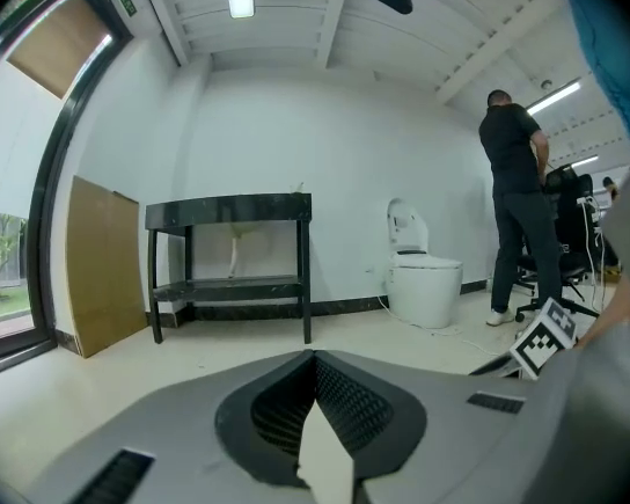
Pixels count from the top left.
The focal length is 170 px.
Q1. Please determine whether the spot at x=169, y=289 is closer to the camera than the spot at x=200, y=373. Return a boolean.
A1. false

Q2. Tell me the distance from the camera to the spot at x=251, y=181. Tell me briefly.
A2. About 142.3 centimeters from the camera.

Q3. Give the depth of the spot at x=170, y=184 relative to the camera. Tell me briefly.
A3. Approximately 112.2 centimeters.

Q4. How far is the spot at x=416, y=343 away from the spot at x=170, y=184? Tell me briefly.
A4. About 204.9 centimeters, straight-line.

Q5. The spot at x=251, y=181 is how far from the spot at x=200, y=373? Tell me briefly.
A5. roughly 143.1 centimeters

